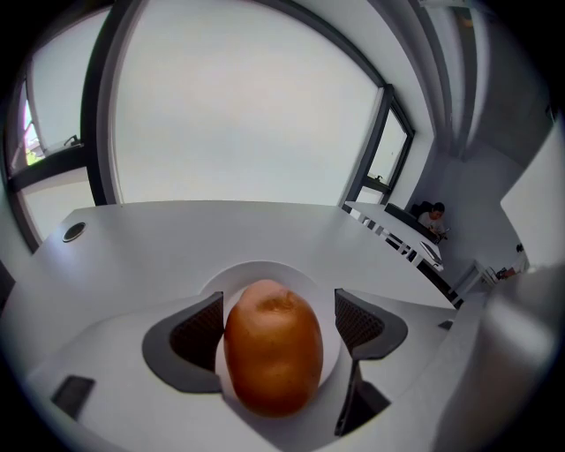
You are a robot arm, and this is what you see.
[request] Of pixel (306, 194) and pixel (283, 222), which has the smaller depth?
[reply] pixel (283, 222)
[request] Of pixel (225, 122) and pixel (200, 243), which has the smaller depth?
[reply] pixel (200, 243)
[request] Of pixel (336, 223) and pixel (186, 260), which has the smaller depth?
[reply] pixel (186, 260)
